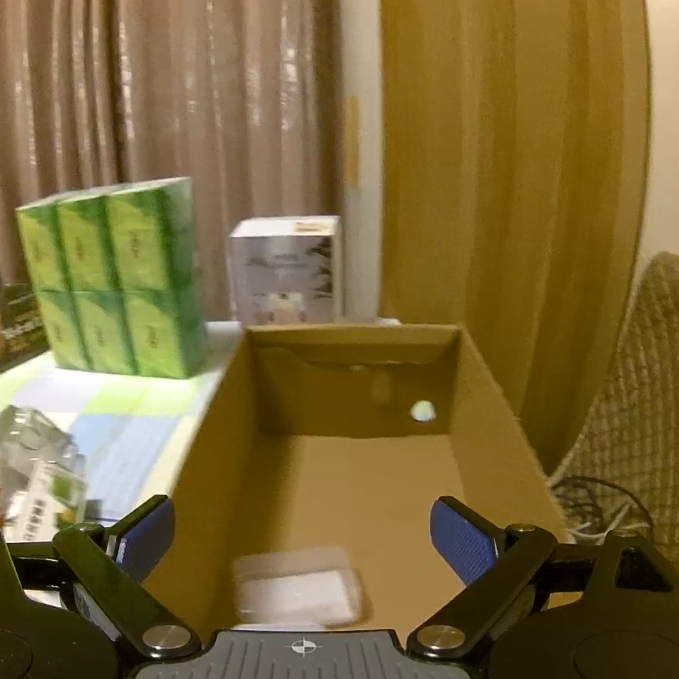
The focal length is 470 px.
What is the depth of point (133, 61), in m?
1.174
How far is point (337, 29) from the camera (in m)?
1.149
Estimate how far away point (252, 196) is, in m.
1.433
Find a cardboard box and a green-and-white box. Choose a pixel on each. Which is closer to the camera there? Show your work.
Cardboard box: at (285, 261), depth ≈ 58.4 cm
Green-and-white box: at (149, 216), depth ≈ 50.8 cm
Comparison: 50.8 < 58.4
Answer: green-and-white box
